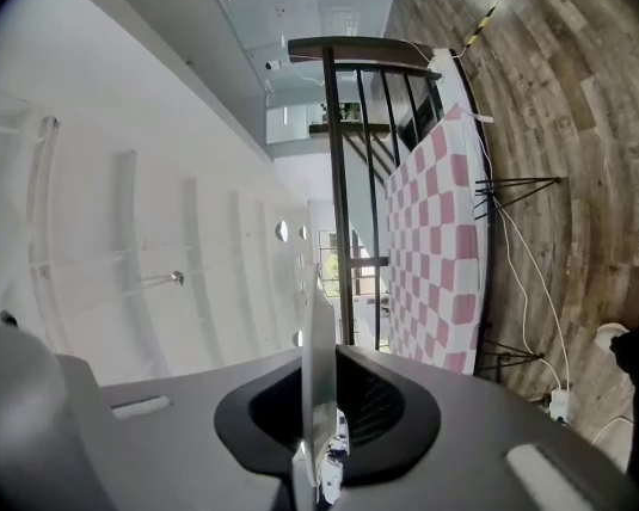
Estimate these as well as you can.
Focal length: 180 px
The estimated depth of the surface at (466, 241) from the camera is 36.0 centimetres.
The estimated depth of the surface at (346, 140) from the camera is 237.2 centimetres.
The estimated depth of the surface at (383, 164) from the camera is 236.0 centimetres.
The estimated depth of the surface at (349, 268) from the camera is 106.0 centimetres.
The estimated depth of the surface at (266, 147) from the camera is 338.0 centimetres.
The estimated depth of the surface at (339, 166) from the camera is 101.4 centimetres.
